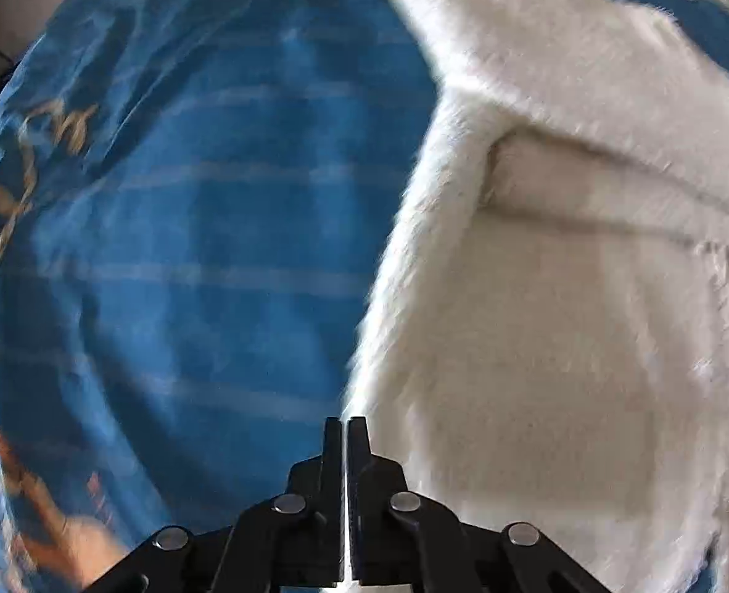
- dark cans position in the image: no dark cans in this image
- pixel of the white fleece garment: column 573, row 303
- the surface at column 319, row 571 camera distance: 5.7 cm
